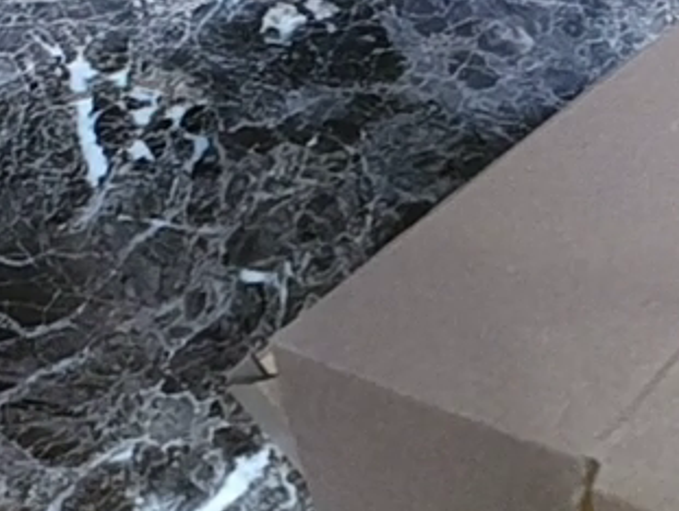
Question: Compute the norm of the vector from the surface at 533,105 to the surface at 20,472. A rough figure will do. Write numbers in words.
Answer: Eight inches

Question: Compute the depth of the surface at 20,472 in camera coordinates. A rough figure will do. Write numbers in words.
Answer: Seven inches

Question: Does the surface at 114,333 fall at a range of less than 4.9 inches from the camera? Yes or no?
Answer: No

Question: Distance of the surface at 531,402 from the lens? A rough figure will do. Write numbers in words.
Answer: Four inches

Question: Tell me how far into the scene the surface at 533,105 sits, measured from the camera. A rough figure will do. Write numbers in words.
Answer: Ten inches

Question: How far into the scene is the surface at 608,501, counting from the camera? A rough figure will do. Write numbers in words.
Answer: Three inches

